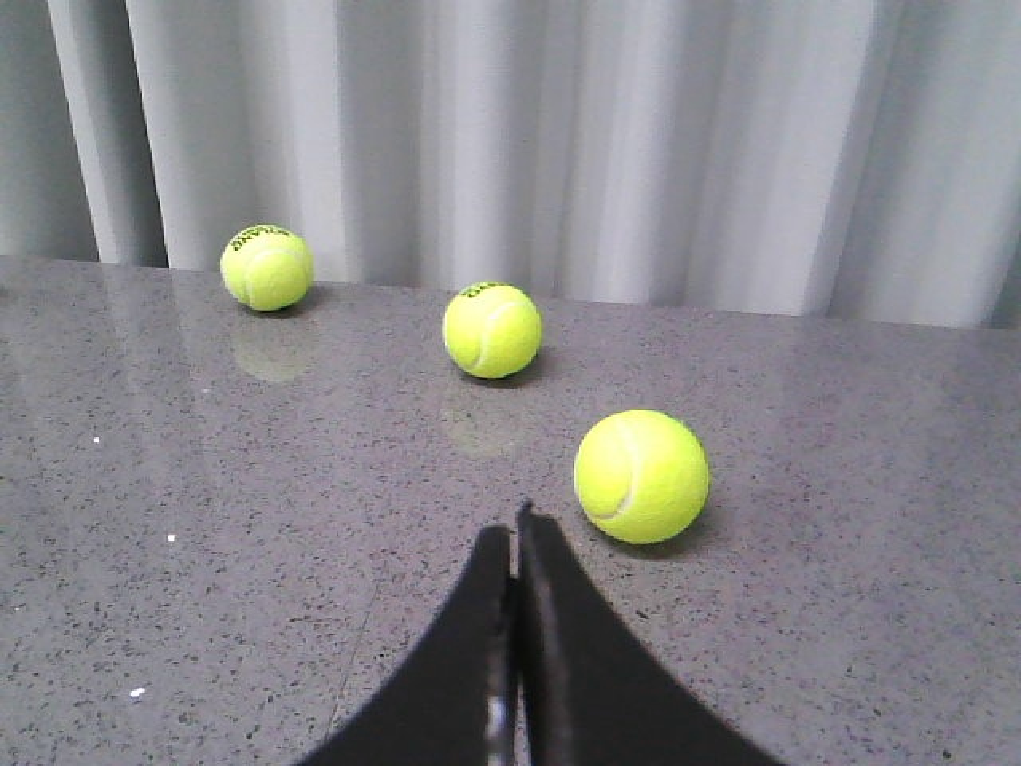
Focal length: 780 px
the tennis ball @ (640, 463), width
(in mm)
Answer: 65 millimetres.
